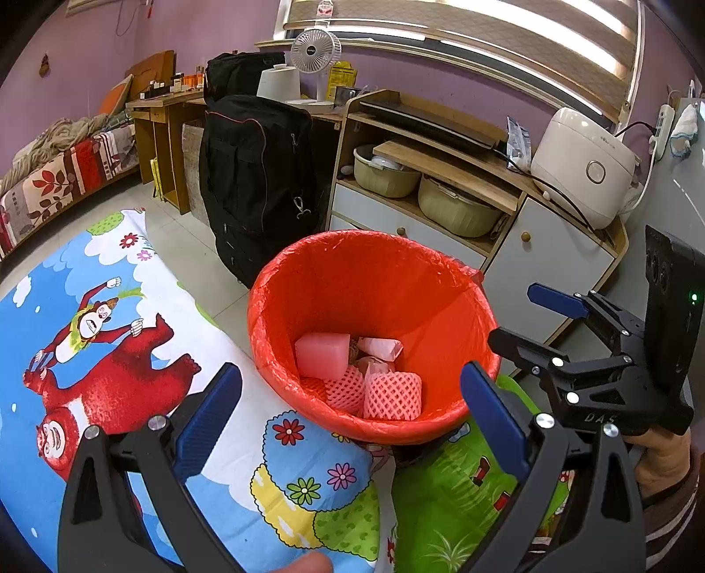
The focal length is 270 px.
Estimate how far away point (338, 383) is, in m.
0.37
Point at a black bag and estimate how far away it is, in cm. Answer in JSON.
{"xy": [255, 161], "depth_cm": 64.6}
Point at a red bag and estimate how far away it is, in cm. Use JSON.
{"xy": [361, 283], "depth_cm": 38.6}
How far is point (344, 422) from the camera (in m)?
0.18
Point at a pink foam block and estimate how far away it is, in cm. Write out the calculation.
Pixel: (321, 353)
Edges: (319, 378), (323, 332)
Size in pixels = √((323 − 319)² + (378 − 332)²) = 46 px
Physical size ≈ 6.5 cm
Depth = focal length × physical size / size in pixels = 270 × 6.5 / 46 = 38.2 cm
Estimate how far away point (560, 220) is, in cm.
45.0
